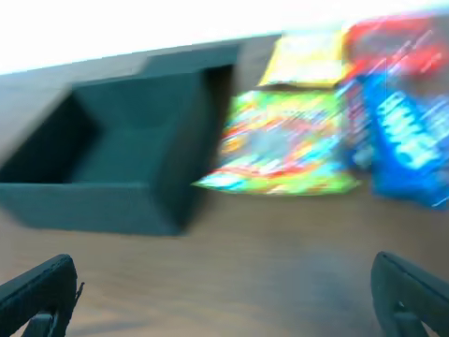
Prompt: If a robot mixed up left and right and fetched what it thought was the left one of the blue Oreo pack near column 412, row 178 and the yellow packet near column 308, row 65 in this image, which would it bring, the blue Oreo pack or the yellow packet near column 308, row 65?
Response: the blue Oreo pack

Prompt: If a tracker's offset is estimated x minus true x (rightward positive), and it put the estimate on the yellow packet near column 308, row 65 when the truth was the blue Oreo pack, is the offset positive or negative?
Response: negative

Prompt: If the photo is revealed on screen with an upward wipe, which of the yellow packet near column 308, row 65 or the blue Oreo pack shows up first?
Response: the blue Oreo pack

Prompt: Suppose a lens blur is added that grows stronger with distance from the camera. Which of the yellow packet near column 308, row 65 or the blue Oreo pack would be less blurred?
Response: the blue Oreo pack

Prompt: Suppose a haze effect is added that grows stronger toward the top of the picture; which of the blue Oreo pack or the yellow packet near column 308, row 65 looks hazier?
Response: the yellow packet

